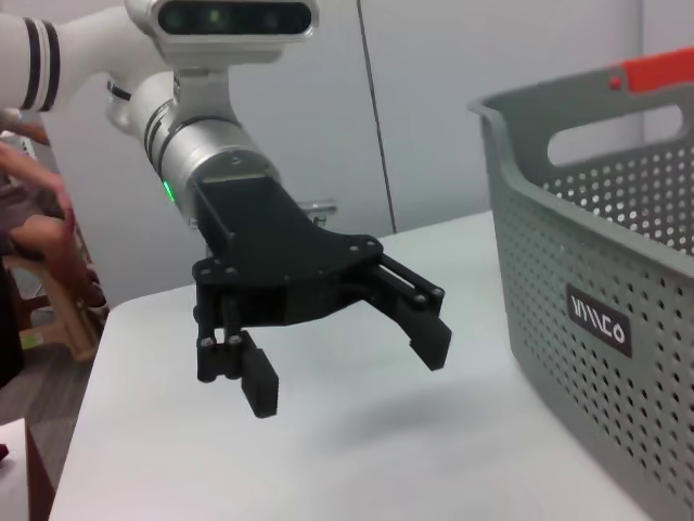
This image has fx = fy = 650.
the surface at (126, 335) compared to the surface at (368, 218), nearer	The surface at (126, 335)
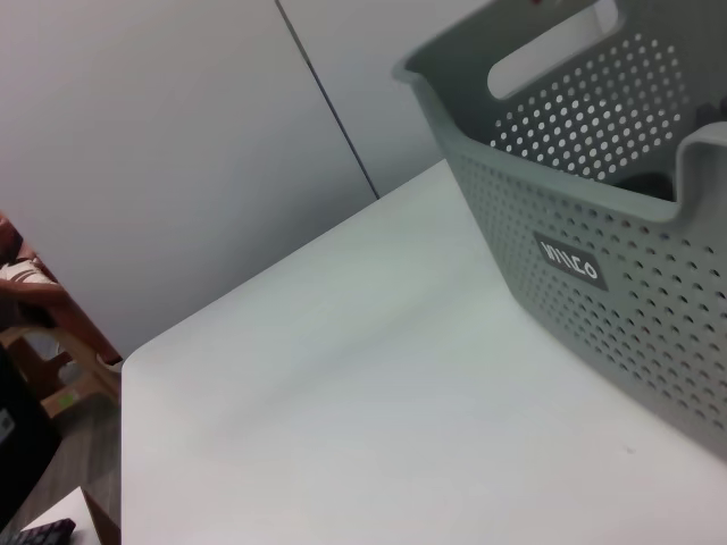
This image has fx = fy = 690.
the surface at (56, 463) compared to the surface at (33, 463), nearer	The surface at (33, 463)
